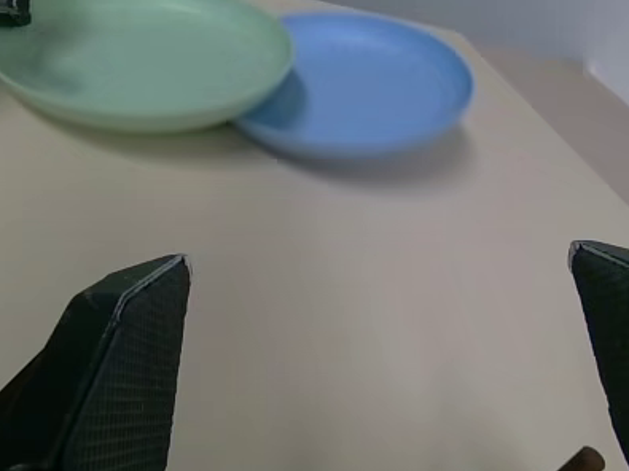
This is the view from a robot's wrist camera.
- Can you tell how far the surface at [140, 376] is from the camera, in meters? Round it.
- 0.08 m
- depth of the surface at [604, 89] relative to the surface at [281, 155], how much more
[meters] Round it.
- 0.37 m
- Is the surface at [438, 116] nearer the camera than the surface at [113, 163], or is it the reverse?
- the surface at [113, 163]
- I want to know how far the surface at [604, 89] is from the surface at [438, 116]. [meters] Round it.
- 0.41 m
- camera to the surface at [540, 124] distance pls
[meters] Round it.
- 0.60 m
